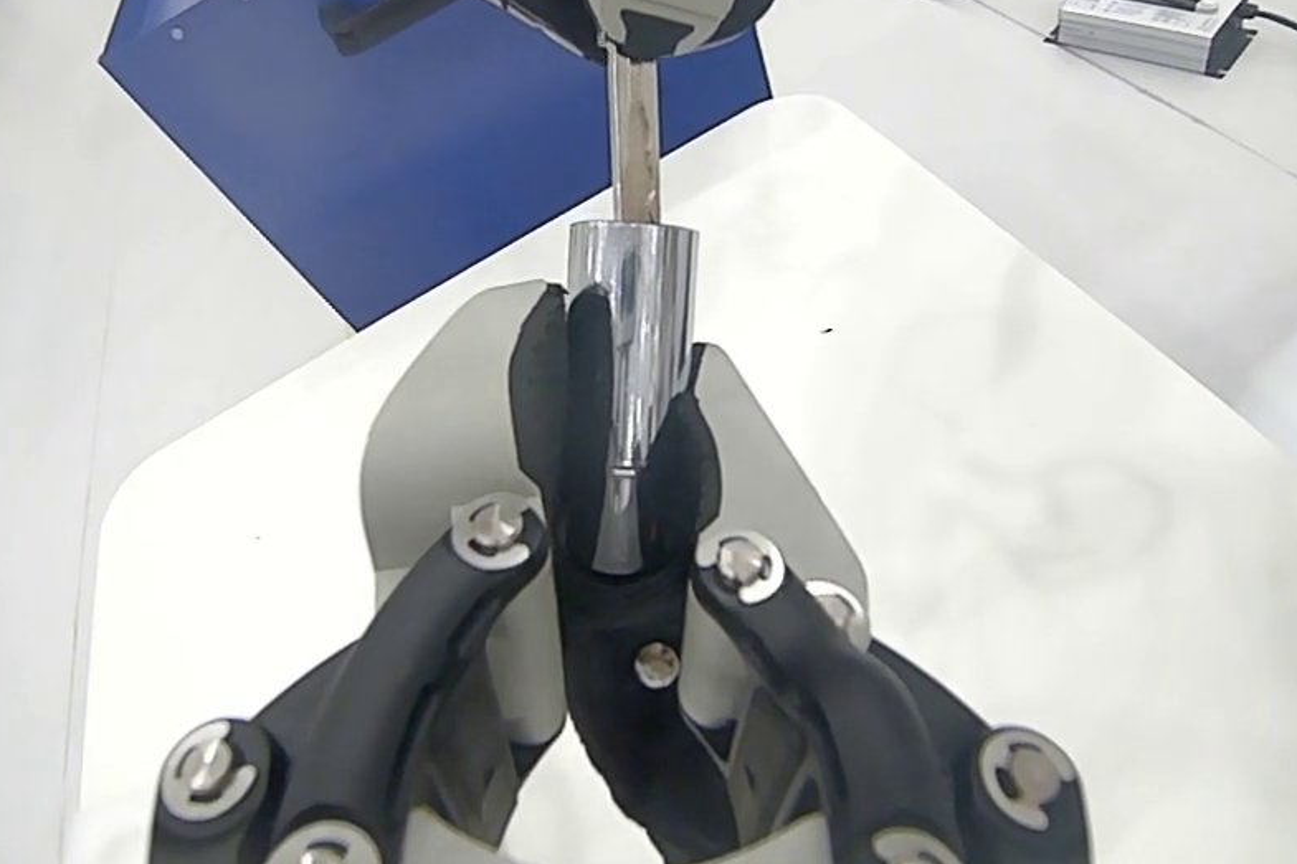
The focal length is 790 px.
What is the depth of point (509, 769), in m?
0.092
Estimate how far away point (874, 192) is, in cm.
47.9
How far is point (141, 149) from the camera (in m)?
2.469
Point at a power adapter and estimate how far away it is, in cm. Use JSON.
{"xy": [1178, 23], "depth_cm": 121.1}
